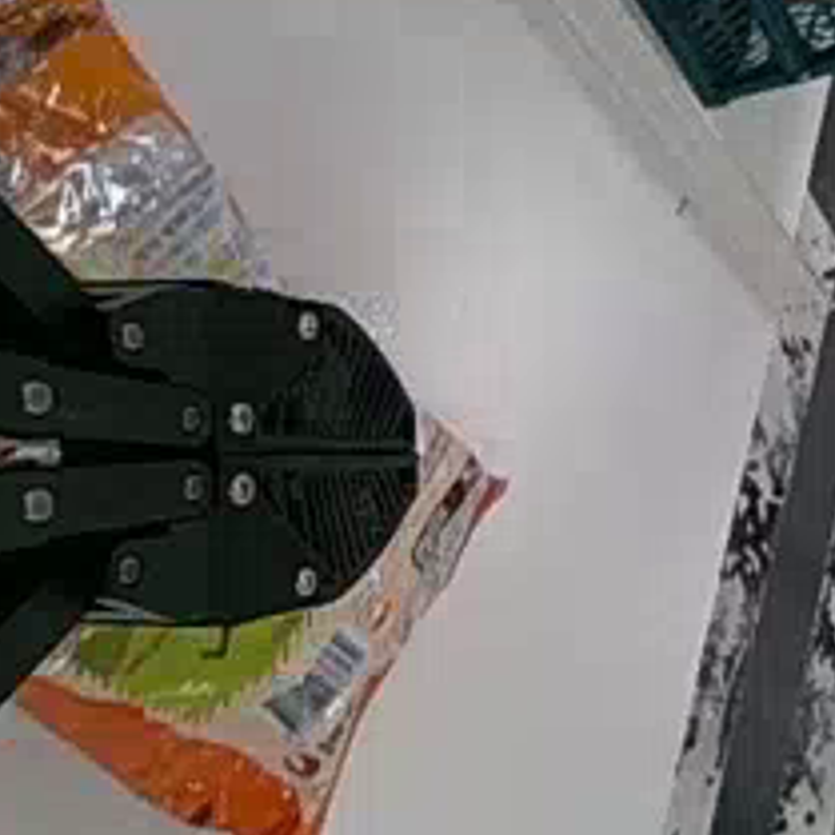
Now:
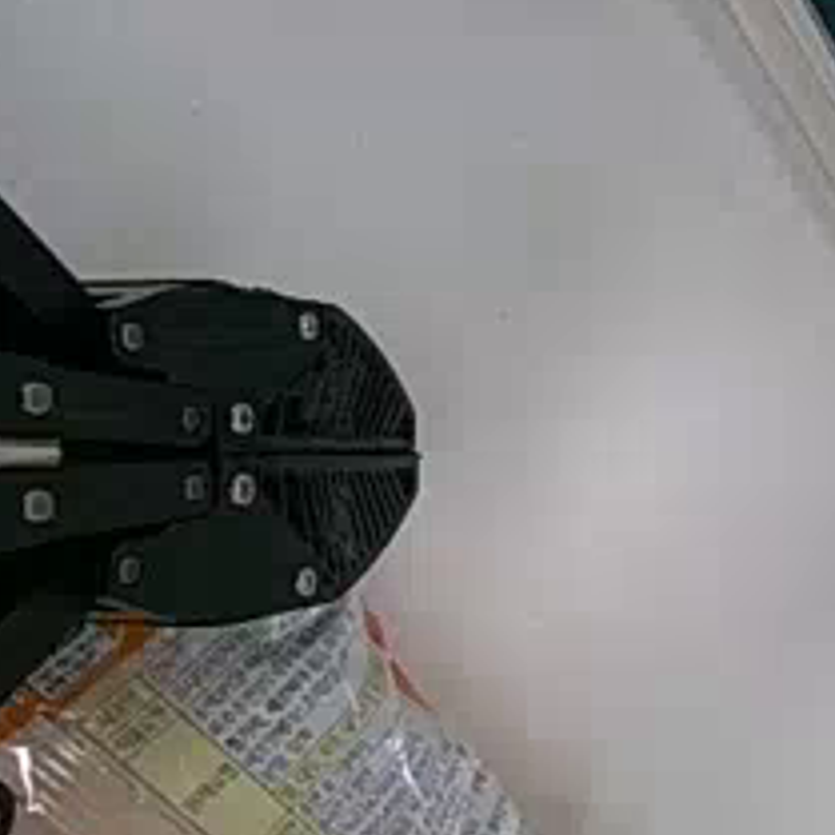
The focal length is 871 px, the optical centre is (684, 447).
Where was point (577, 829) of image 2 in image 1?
hidden
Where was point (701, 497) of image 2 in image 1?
[459, 337]
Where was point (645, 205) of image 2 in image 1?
[359, 56]
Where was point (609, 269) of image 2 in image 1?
[328, 124]
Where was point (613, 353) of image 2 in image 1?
[345, 207]
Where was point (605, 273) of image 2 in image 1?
[324, 128]
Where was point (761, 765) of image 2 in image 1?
[550, 569]
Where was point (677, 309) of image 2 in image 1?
[409, 159]
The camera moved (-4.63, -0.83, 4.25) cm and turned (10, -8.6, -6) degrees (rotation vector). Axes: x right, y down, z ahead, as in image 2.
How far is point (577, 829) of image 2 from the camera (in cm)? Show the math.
Same point in image 1: hidden, so can't triangulate
Depth by eye ≈ 30.8 cm
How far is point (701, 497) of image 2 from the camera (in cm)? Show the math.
Same point in image 1: (459, 337)
Lens distortion: small
Without the rotation = (459, 337) rotated by (-10, 8.6, 6) degrees = (600, 475)
Shift in x = 600 - 701 = -101 px
Pixels from centre = 600 - 684 = -84 px
Depth = (focal length · move right - pixels from centre · move ahead) / shift = (871 · (-4.63) - (-84) · 4.25) / (-101) = (-4032.73 - (-357)) / (-101) = -3675.73 / (-101) = 36.4 cm
